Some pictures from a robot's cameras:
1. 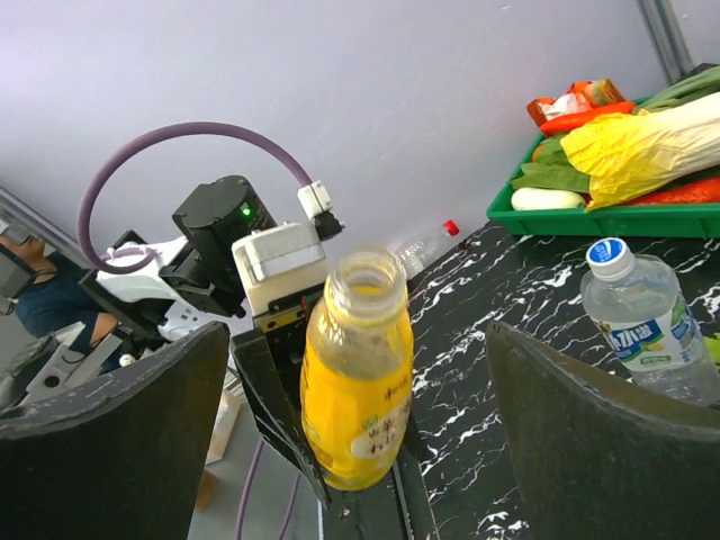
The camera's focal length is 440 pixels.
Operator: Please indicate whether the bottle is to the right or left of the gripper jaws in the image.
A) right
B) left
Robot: A
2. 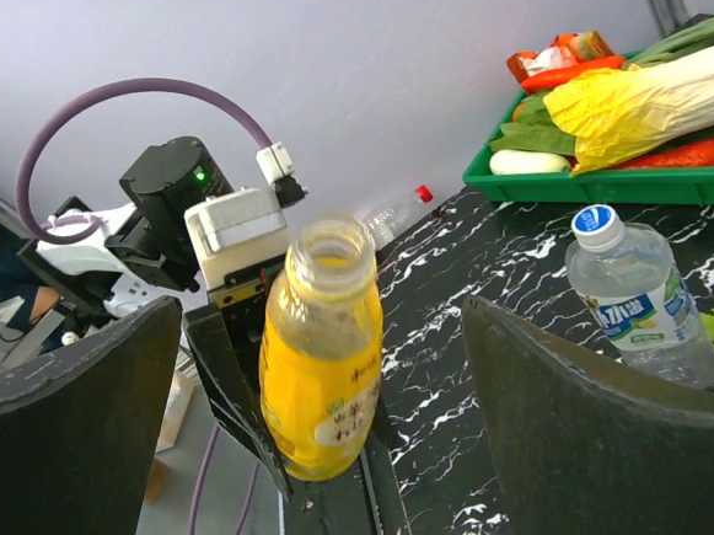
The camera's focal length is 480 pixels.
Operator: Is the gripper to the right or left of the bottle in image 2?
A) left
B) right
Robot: A
